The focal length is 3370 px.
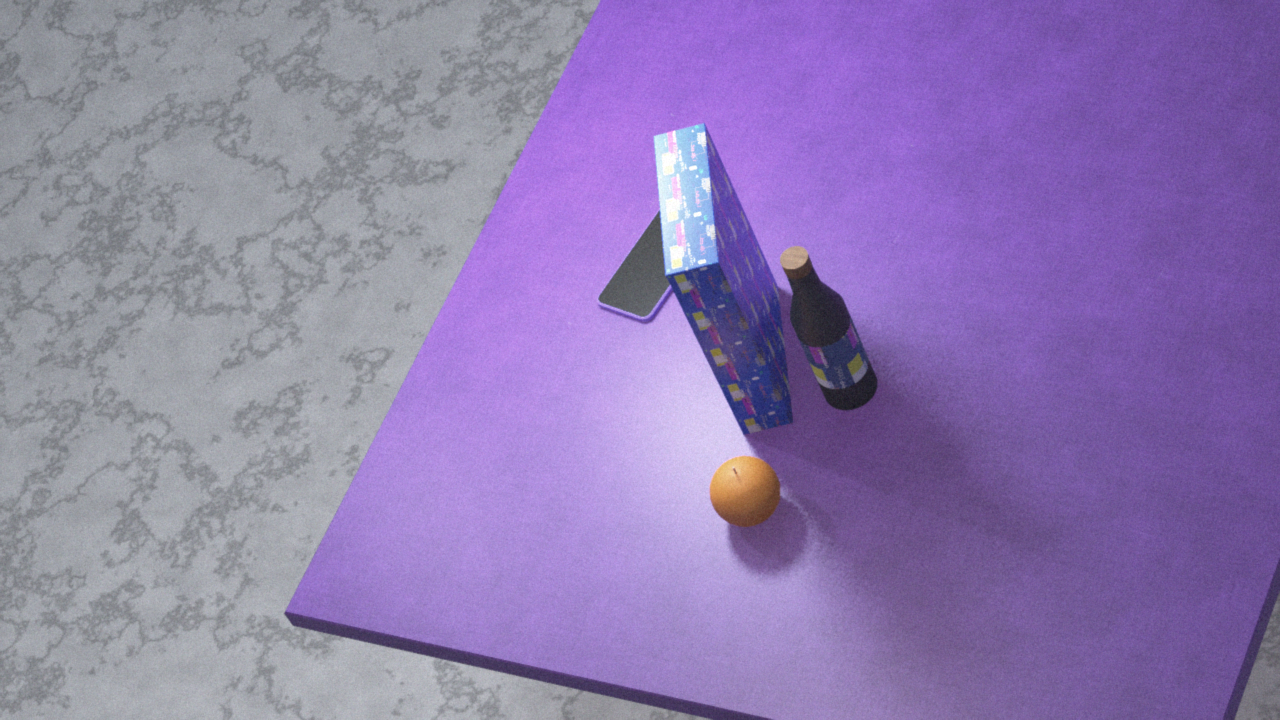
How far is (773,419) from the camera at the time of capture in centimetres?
361.1

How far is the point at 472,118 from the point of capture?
17.565ft

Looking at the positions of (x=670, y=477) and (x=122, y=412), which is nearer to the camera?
(x=670, y=477)

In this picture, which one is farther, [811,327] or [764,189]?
[764,189]

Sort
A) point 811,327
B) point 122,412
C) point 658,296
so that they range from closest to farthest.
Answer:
point 811,327 → point 658,296 → point 122,412

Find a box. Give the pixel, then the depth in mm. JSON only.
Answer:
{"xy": [722, 279], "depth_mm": 3424}

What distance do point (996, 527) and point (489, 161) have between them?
198.4 cm

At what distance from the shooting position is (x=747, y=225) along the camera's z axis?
11.922 ft

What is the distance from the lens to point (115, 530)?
16.621ft

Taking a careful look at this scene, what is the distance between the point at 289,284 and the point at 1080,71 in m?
1.814

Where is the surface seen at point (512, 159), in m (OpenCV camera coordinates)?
(-0.200, -0.314, 5.273)

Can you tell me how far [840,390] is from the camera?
357.8 centimetres

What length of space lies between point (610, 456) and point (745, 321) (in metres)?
0.277

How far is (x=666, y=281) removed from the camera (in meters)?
3.782

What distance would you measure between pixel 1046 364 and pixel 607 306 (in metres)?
0.523

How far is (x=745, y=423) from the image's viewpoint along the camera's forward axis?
3.613 meters

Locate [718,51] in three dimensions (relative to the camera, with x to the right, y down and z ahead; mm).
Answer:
(93, -365, 3982)

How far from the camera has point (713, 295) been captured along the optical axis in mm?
3443
